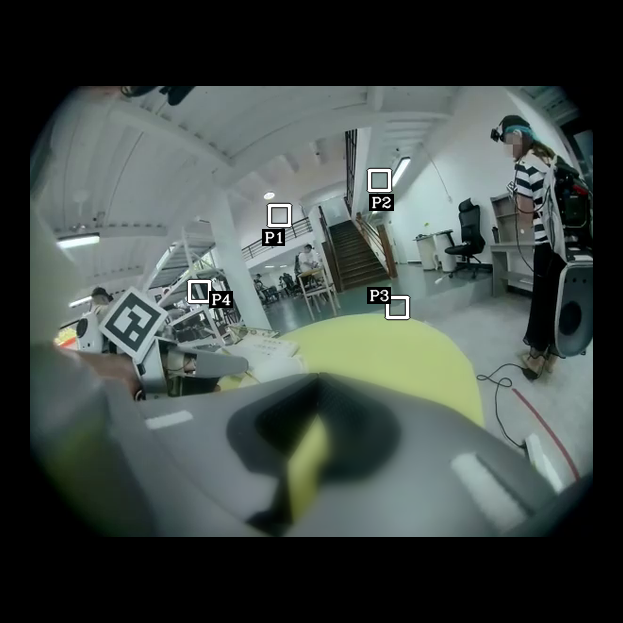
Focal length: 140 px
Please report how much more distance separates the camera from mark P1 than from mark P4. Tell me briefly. Around 16.2 feet deeper.
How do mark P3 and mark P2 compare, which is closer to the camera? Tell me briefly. Mark P3, I think.
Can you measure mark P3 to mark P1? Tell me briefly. Around 23.7 feet, point to point.
